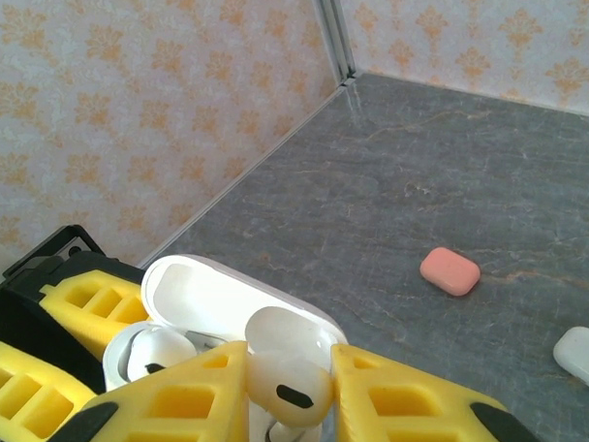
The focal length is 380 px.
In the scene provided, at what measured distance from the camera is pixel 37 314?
0.455 feet

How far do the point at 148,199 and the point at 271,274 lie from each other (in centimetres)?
29.9

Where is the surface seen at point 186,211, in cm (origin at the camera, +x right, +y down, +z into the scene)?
(-21.2, -1.8, 74.3)

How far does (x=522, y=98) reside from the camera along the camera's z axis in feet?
1.933

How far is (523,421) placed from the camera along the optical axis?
331 millimetres

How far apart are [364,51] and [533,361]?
64.4cm

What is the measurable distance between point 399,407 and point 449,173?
1.690ft

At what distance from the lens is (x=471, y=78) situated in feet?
2.090

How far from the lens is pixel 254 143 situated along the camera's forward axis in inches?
30.80

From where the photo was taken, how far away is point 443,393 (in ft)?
0.219

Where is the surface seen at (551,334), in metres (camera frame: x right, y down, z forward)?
(0.249, 0.110, 0.365)

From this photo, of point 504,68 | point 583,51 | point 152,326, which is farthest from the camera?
point 504,68

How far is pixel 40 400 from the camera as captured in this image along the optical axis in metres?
0.103

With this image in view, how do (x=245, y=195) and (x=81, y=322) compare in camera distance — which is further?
(x=245, y=195)

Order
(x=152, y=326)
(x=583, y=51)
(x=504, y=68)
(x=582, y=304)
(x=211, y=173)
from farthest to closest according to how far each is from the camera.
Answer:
1. (x=211, y=173)
2. (x=504, y=68)
3. (x=583, y=51)
4. (x=582, y=304)
5. (x=152, y=326)

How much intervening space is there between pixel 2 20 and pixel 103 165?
0.721 feet

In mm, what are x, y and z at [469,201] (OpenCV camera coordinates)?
(229, -26, 494)

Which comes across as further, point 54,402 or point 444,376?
point 444,376

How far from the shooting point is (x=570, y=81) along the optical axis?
0.527m

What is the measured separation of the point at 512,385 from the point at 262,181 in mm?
466

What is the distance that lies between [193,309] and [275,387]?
0.114 ft

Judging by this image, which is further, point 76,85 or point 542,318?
point 76,85

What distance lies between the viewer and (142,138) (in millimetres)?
630
